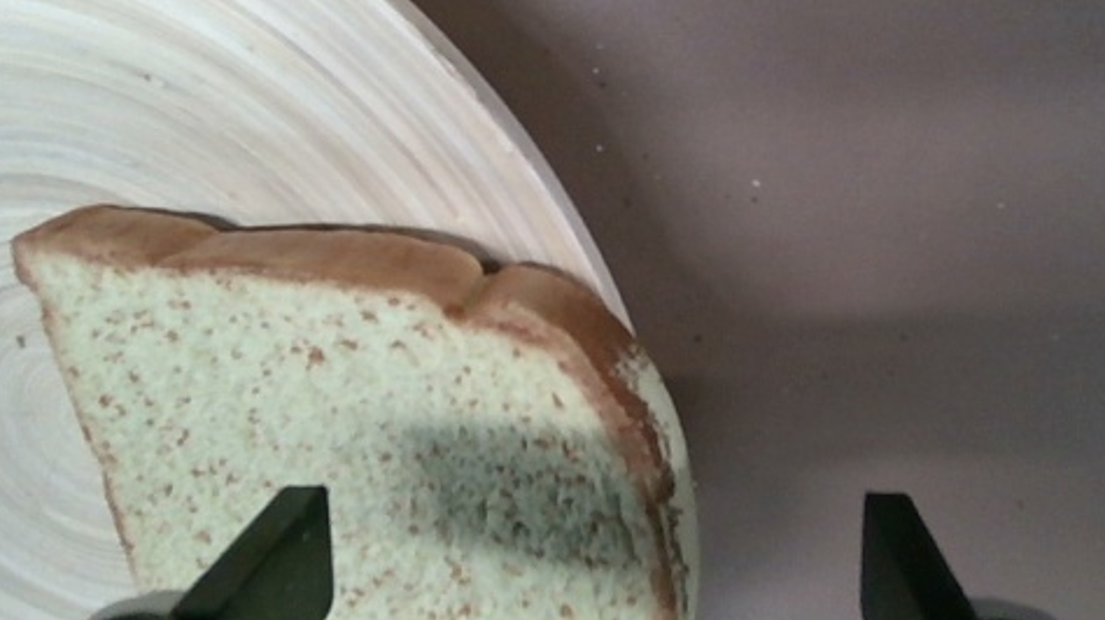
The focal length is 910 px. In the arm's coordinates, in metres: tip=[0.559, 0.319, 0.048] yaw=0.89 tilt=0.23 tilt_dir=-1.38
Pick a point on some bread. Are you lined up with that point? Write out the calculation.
Bread: at (488, 430)
Where the gripper would land: (604, 511)
Offset right in the image ≈ -0.020 m
Offset up in the image ≈ 0.017 m
Image right, in the arm's axes = (cos(yaw), sin(yaw)) = (cos(0.89), sin(0.89)) = (0.629, 0.777)
Image up, in the arm's axes = (-sin(yaw), cos(yaw)) = (-0.777, 0.629)
Move = offset right · image right + offset up · image up = -0.020 · (0.629, 0.777) + 0.017 · (-0.777, 0.629) = (-0.026, -0.005) m
Goal = tip + move = (0.559, 0.319) + (-0.026, -0.005) = (0.533, 0.314) m
Length of the move = √((-0.026)² + (-0.005)²) = 0.026 m
Lined up (within 0.02 m)? 0.026 ≥ 0.02, so no
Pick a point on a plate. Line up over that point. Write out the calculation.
Plate: at (141, 33)
Where the gripper would land: (604, 511)
Offset right in the image ≈ -0.093 m
Offset up in the image ≈ 0.083 m
Image right, in the arm's axes = (cos(yaw), sin(yaw)) = (cos(0.89), sin(0.89)) = (0.629, 0.777)
Image up, in the arm's axes = (-sin(yaw), cos(yaw)) = (-0.777, 0.629)
Move = offset right · image right + offset up · image up = -0.093 · (0.629, 0.777) + 0.083 · (-0.777, 0.629) = (-0.123, -0.020) m
Goal = tip + move = (0.559, 0.319) + (-0.123, -0.020) = (0.436, 0.299) m
Length of the move = √((-0.123)² + (-0.020)²) = 0.125 m
Lined up already (within 0.02 m)? 0.125 ≥ 0.02, so no
